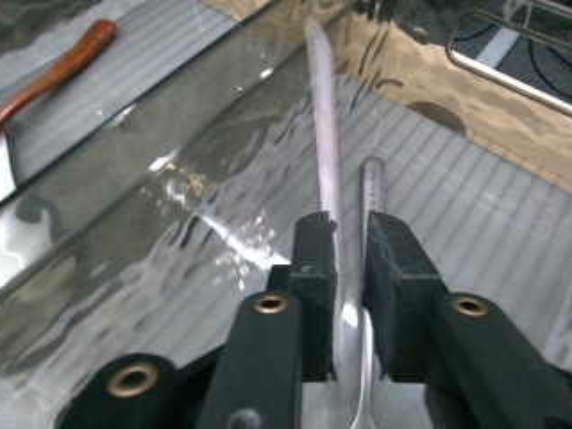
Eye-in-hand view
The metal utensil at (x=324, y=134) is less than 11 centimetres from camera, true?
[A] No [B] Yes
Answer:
A
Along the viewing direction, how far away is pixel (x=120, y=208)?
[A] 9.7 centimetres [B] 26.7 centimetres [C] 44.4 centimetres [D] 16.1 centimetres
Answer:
D
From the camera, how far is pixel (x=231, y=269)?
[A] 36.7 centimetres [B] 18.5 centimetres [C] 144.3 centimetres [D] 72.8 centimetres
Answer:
B
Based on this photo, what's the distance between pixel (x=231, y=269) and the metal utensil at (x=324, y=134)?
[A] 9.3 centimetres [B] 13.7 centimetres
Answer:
A
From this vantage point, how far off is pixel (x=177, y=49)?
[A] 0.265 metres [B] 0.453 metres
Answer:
A
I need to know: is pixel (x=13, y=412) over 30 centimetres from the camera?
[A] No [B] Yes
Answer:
A
